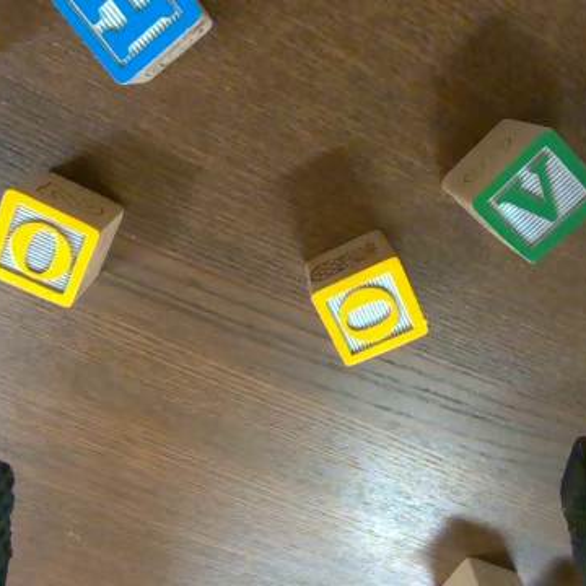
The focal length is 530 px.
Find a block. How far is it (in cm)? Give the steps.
Pixel: (521, 181)
Edges: (480, 143), (570, 232)
Span in pixels = √((570 − 480)² + (232 − 143)²) = 127 px
True span ≈ 4.0 cm
Depth = focal length × true span / span in pixels = 530 × 4.0 / 127 = 16.7 cm
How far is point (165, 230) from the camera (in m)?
0.193
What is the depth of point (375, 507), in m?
0.243
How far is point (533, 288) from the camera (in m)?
0.200
